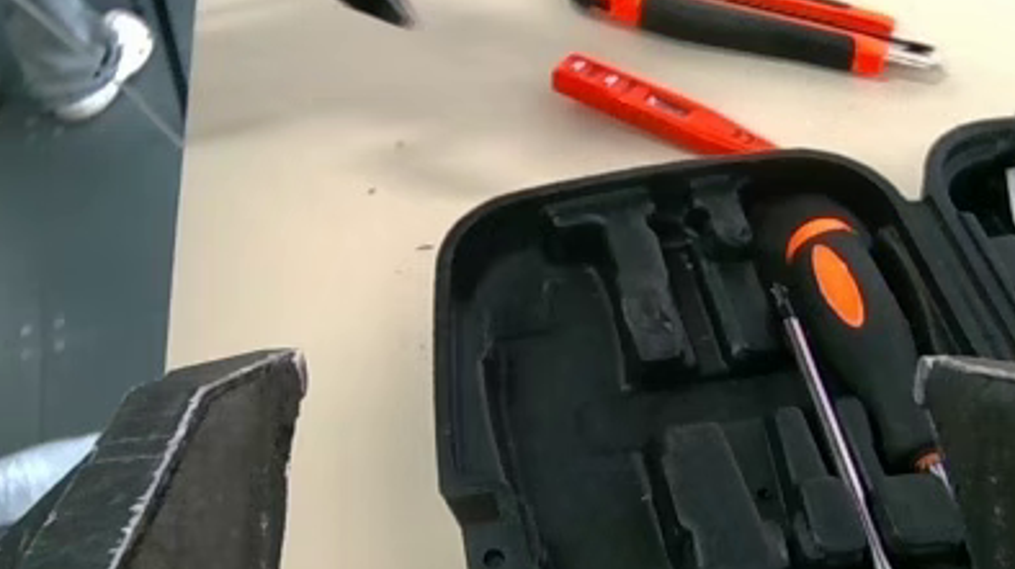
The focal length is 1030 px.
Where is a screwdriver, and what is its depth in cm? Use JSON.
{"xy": [812, 245], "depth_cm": 29.2}
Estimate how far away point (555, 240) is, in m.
0.306
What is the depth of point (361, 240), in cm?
34.0
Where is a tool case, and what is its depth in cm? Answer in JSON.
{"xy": [647, 500], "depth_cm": 26.0}
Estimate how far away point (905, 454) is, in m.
0.253
